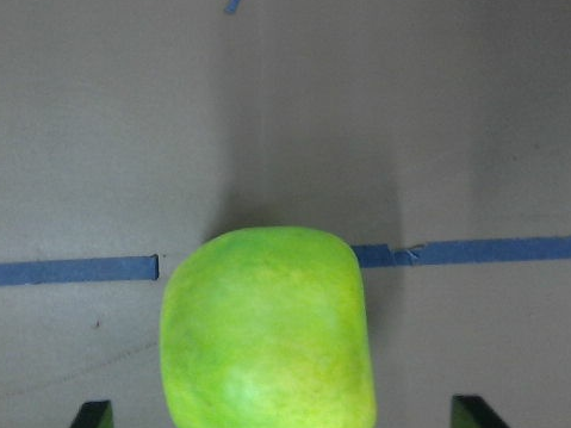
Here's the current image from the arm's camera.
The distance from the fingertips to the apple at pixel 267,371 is 1.1 cm.
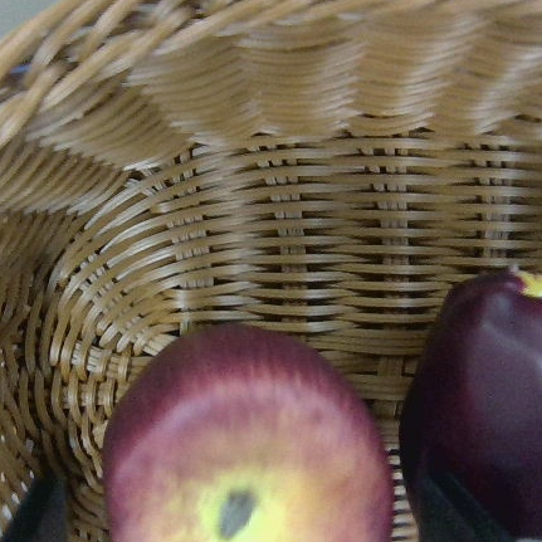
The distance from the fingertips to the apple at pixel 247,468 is 3.7 cm.
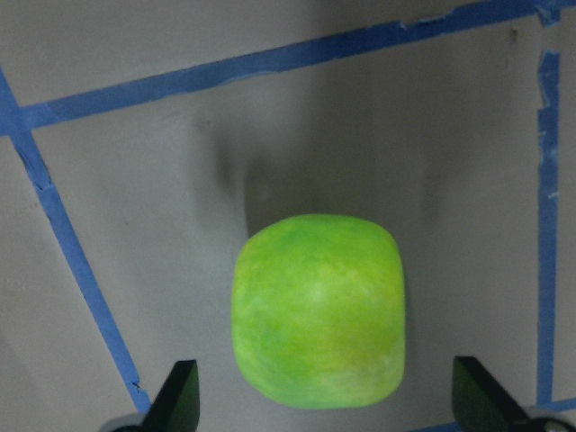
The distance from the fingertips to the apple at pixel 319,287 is 3.4 cm.
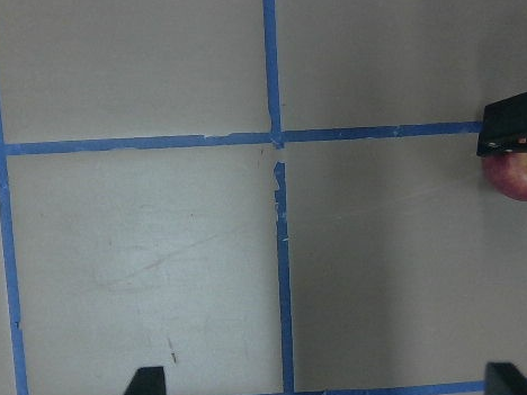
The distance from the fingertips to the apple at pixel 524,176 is 30.6 cm.
